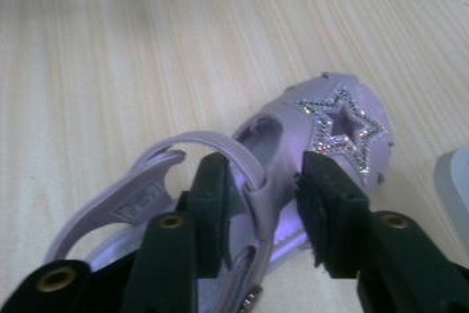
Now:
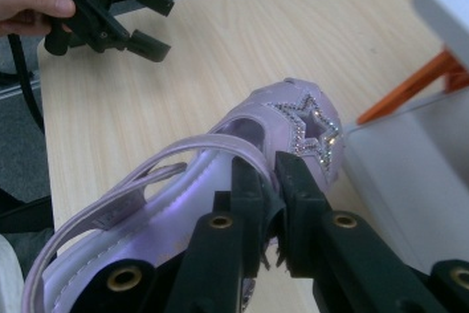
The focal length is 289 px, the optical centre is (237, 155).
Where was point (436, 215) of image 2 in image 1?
out of view
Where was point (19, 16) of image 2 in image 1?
moved
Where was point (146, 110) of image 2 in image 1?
[115, 61]
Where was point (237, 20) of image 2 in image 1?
out of view
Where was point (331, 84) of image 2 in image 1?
[427, 74]
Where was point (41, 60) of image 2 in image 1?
out of view
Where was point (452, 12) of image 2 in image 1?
out of view
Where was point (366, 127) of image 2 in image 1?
out of view
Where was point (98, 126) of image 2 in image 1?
[15, 75]
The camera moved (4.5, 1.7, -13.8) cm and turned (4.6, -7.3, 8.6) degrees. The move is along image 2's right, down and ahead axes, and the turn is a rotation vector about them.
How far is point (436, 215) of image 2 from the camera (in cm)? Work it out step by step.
Match in image 1: out of view, so can't triangulate
Estimated depth ≈ 25.6 cm
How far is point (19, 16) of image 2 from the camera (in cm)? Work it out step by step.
Match in image 1: it moved, so can't triangulate
Estimated depth ≈ 27.9 cm
